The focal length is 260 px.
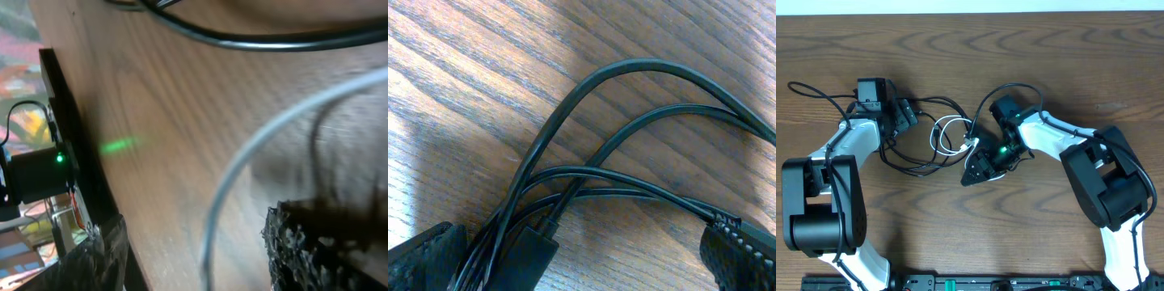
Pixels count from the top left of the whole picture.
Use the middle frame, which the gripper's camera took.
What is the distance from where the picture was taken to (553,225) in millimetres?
100

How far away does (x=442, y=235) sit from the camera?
8.3 centimetres

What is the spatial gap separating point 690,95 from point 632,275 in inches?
3.18

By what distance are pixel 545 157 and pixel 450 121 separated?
38mm

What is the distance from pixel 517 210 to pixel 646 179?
54mm

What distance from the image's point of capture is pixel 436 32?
9.6 cm

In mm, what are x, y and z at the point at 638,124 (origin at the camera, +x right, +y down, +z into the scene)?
(23, -8, 107)

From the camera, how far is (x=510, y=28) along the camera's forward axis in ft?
0.327

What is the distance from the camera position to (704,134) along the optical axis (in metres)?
0.114

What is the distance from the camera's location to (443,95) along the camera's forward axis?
0.318 feet

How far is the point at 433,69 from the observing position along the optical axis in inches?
3.78

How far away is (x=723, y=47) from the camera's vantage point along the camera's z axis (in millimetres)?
114

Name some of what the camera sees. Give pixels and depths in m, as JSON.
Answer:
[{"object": "black plug", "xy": [530, 251], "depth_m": 0.093}]

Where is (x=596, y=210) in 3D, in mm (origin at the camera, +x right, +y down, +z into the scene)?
(6, 27, 107)

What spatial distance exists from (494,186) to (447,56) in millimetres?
51
